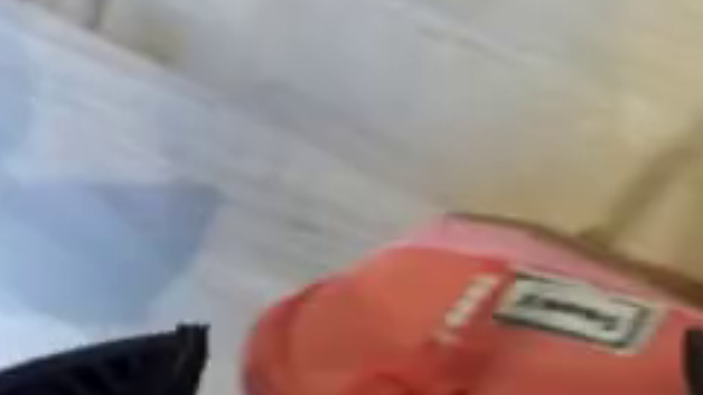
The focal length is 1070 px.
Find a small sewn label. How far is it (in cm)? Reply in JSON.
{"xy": [549, 302], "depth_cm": 23.6}
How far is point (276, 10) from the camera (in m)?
0.299
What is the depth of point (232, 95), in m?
0.308
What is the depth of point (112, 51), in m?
0.323
